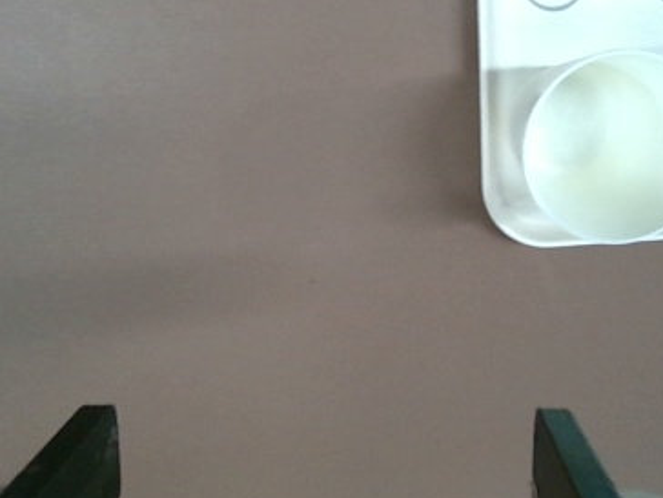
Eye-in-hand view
If someone blew on the cup at (622, 124) from the side facing away from the middle of the photo, which way would it drift in the image, right or left? Answer: left
Suppose you trimmed away the right half of the picture. Would most of the cup at (622, 124) remain? Answer: no
